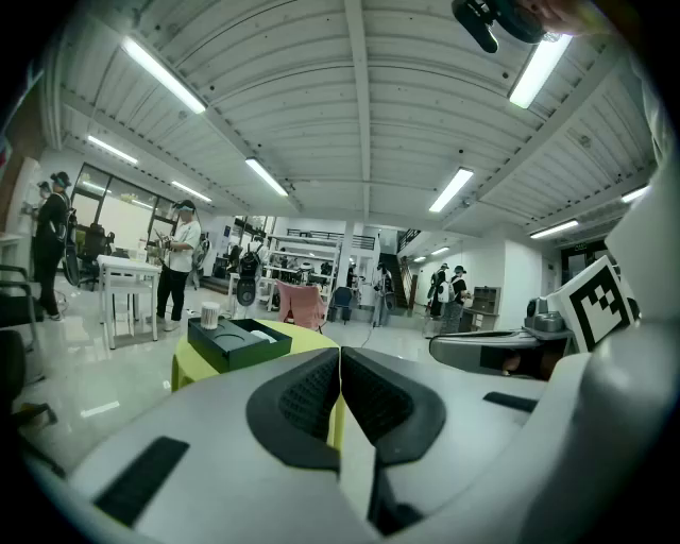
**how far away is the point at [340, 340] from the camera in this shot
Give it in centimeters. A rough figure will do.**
260 centimeters

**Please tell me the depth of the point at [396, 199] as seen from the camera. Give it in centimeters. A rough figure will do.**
341 centimeters

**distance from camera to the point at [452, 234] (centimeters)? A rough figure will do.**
413 centimeters

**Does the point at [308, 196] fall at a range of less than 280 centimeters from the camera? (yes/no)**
no

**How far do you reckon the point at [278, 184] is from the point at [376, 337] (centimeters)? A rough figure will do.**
356 centimeters

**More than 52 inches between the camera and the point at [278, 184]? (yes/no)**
yes

